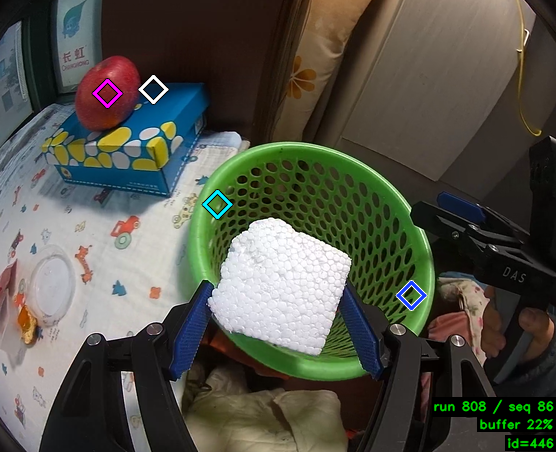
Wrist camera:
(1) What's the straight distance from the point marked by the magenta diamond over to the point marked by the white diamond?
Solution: 11.3 cm
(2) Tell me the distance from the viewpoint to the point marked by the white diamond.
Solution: 24.2 cm
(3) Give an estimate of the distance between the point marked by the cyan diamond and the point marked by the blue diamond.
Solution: 23.4 cm
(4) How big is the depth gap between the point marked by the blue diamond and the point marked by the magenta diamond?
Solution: 6.2 cm
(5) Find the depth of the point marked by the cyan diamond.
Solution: 22.2 cm
